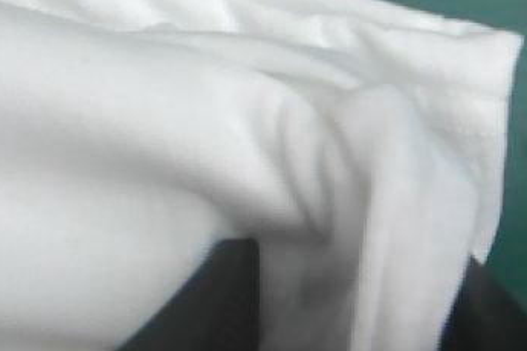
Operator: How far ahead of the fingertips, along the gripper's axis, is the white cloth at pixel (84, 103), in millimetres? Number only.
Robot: 12
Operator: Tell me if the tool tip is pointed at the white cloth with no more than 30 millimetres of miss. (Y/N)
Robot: N.
